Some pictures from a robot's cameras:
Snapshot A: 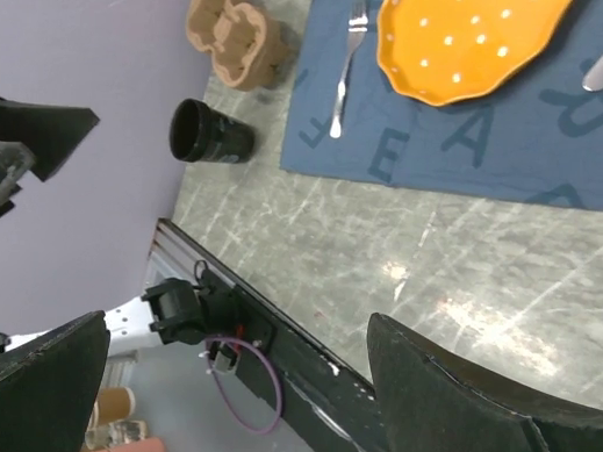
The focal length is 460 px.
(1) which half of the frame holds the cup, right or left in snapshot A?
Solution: left
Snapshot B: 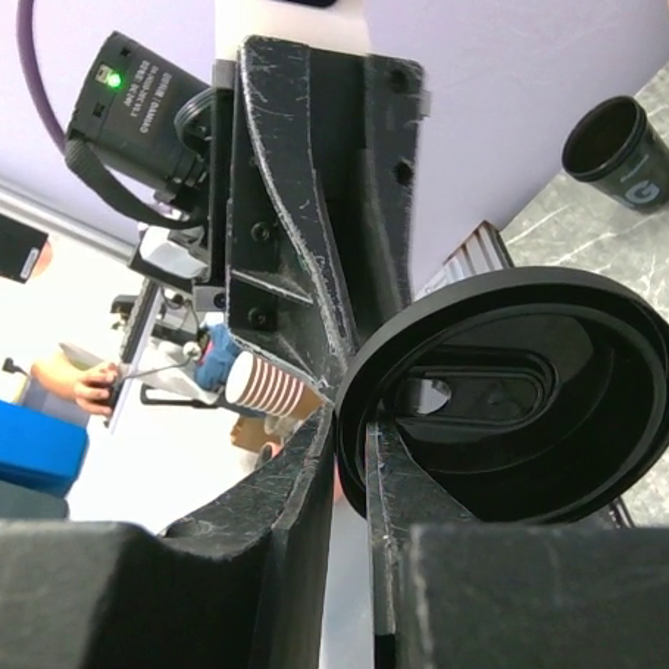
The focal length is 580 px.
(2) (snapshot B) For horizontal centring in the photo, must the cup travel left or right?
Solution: left
